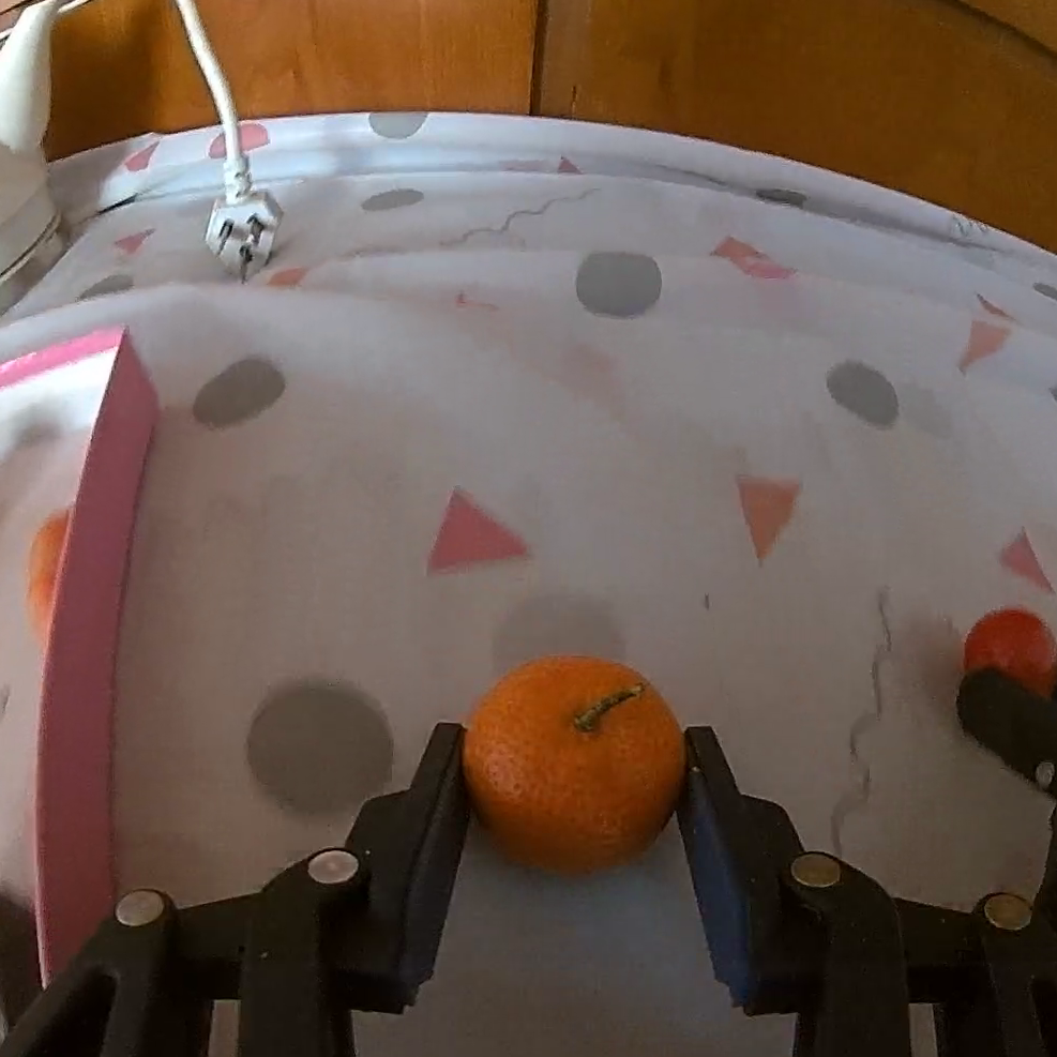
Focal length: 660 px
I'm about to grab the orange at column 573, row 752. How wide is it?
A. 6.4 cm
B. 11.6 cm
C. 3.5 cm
C
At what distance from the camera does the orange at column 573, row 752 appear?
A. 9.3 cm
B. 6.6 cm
A
